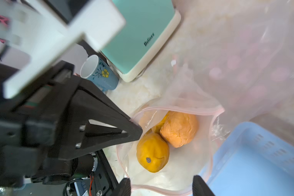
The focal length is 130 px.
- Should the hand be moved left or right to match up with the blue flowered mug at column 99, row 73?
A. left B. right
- A
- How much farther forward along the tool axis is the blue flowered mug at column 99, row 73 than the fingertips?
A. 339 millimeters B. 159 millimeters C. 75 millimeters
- A
